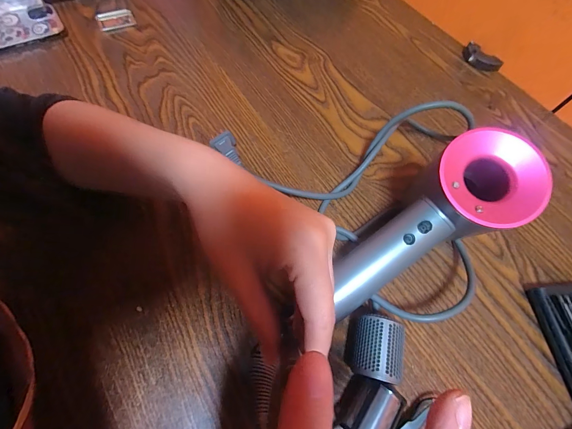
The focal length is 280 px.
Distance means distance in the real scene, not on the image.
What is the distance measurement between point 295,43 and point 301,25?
5.1 cm

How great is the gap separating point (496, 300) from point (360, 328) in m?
0.150

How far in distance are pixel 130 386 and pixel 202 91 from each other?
336 millimetres

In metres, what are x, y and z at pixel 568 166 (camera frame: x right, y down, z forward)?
(0.351, -0.060, 0.344)

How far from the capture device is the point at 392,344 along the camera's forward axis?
212 mm

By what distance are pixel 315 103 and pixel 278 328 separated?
12.19 inches

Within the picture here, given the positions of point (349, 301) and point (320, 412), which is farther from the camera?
point (349, 301)

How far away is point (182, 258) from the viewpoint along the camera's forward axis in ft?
0.859

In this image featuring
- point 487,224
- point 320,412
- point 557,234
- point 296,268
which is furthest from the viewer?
point 557,234

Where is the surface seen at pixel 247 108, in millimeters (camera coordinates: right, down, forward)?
(-50, -138, 359)

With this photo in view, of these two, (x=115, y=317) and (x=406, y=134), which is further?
(x=406, y=134)

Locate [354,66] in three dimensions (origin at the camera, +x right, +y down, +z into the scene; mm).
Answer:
(99, -215, 403)

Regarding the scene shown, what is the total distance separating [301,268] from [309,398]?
5.8 cm

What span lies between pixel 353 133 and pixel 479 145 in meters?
0.161

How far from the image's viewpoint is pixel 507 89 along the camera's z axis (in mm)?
403

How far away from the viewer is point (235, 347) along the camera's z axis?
0.772ft

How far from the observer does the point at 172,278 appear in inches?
10.10

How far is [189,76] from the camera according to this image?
1.252ft

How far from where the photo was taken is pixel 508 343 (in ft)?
0.828

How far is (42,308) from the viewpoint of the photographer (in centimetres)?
22.8

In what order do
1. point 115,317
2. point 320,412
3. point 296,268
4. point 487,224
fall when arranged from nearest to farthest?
point 320,412, point 296,268, point 487,224, point 115,317

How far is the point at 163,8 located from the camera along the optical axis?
0.457m

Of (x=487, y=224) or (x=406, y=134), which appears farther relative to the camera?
(x=406, y=134)
